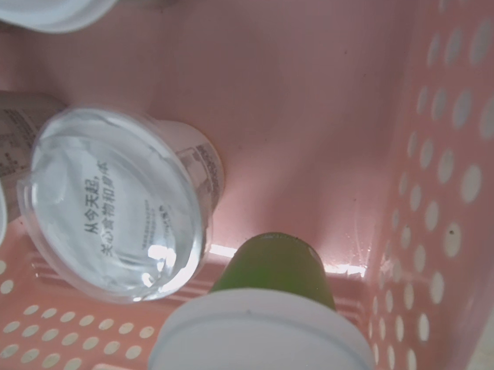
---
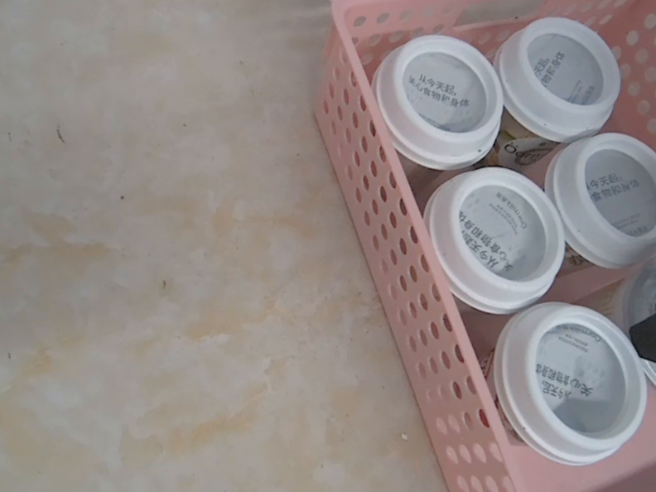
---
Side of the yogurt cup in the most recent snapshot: right.
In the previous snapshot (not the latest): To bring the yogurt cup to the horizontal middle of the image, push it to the right.
